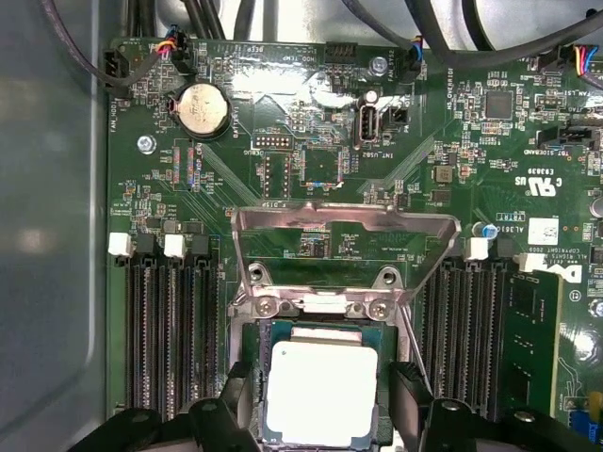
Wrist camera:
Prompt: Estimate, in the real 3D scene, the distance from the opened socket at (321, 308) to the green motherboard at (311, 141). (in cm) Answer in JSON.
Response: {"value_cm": 7.0}

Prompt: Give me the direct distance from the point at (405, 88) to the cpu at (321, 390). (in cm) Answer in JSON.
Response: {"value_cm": 13.0}

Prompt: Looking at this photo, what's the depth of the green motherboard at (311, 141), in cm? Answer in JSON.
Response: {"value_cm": 15.7}

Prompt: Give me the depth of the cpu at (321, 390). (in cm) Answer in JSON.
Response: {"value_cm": 15.2}

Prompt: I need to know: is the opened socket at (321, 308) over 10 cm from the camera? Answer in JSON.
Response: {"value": true}

